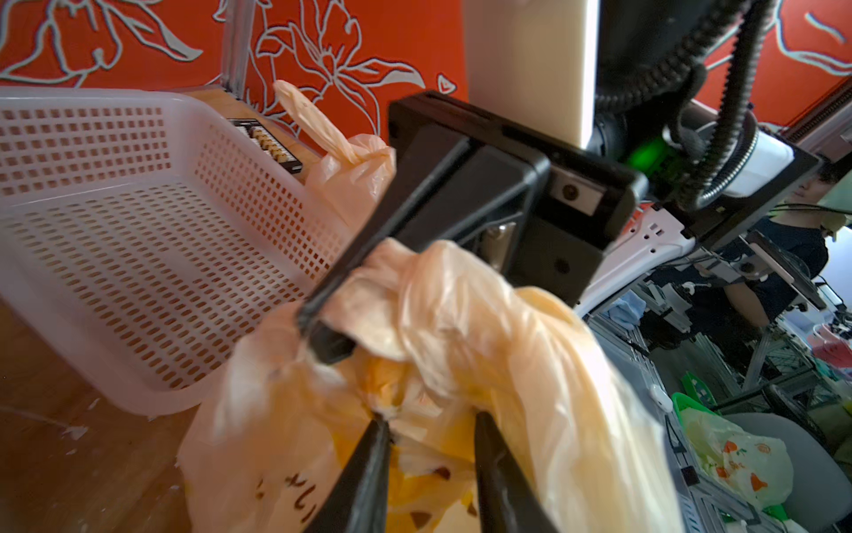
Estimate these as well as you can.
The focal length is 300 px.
The sideways correction needed to align the end effector with the plastic bag at x=484, y=313 is 1.3 cm right.
In gripper coordinates, the vertical delta from the gripper's pointing axis to the plastic bag at x=484, y=313 is 4.2 cm up.
